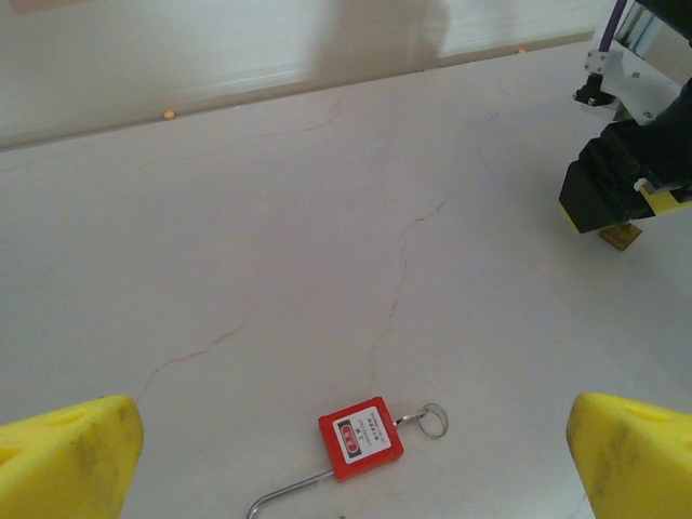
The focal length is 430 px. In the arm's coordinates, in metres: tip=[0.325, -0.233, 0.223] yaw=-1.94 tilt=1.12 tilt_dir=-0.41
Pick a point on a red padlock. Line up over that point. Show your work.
Red padlock: at (360, 438)
Spot straight below the gripper: below the picture
Error right in the picture ≈ 0.018 m
Error up in the picture ≈ 0.047 m
Picture right, in the arm's axes = (cos(yaw), sin(yaw)) = (cos(-1.94), sin(-1.94)) = (-0.361, -0.933)
Picture up, in the arm's axes = (-sin(yaw), cos(yaw)) = (0.933, -0.361)
Move = error right * picture right + error up * picture up = 0.018 * (-0.361, -0.933) + 0.047 * (0.933, -0.361) = (0.037, -0.034) m
Goal = tip + move = (0.325, -0.233) + (0.037, -0.034) = (0.362, -0.267) m
Length of the move = sqrt(0.037^2 + (-0.034)^2) = 0.050 m
Already lined up (within 0.02 m)? 0.050 >= 0.02, so no
